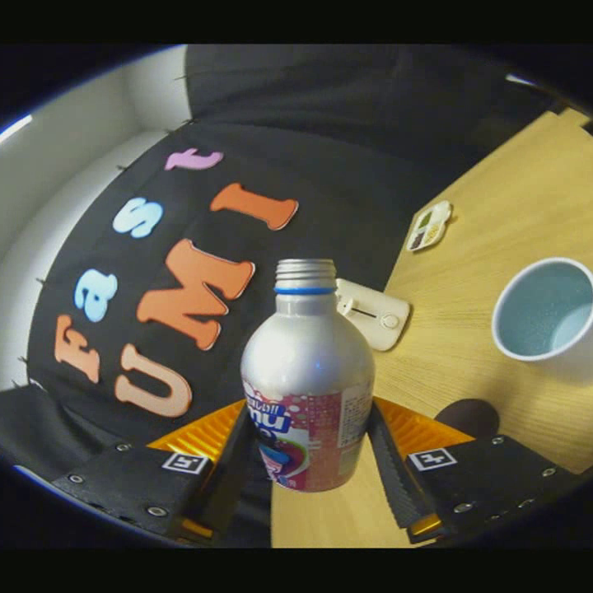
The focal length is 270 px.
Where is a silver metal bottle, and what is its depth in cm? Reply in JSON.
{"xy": [305, 371], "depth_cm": 9.9}
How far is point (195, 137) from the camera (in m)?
0.743
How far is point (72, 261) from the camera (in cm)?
72.5
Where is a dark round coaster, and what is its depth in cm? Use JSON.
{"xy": [469, 416], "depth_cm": 20.9}
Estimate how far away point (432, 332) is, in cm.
35.2
